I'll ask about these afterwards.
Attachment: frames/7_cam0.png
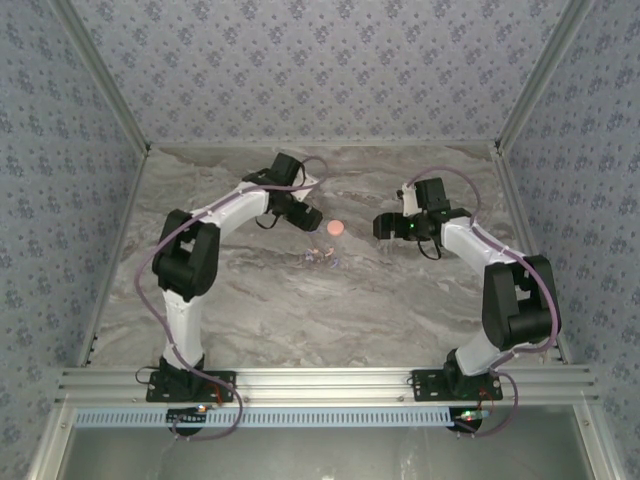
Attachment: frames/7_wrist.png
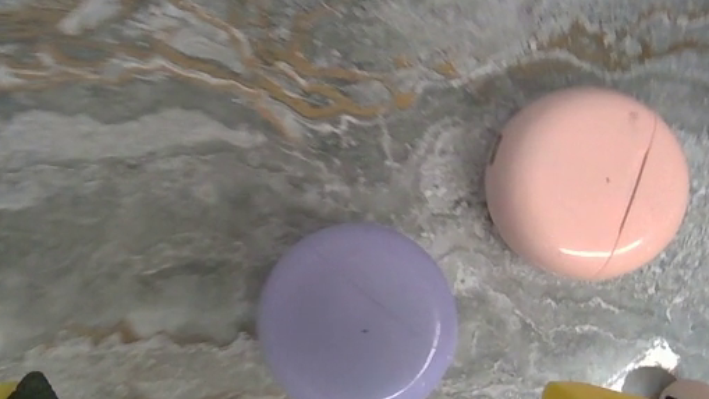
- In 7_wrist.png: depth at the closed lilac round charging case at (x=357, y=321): 132 millimetres
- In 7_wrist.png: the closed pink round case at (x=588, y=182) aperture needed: 49 millimetres
